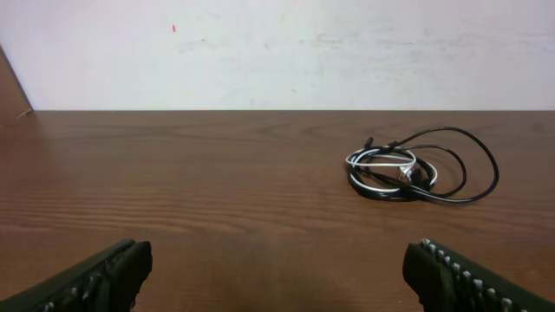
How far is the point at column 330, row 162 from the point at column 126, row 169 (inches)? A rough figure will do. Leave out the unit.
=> 12
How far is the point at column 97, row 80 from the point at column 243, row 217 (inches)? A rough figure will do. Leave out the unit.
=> 18
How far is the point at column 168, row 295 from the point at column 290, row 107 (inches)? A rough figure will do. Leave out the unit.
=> 17
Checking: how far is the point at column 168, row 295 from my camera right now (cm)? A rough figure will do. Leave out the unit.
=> 25
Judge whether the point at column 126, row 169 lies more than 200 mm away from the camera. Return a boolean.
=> true
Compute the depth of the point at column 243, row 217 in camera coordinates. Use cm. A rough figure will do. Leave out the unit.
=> 34
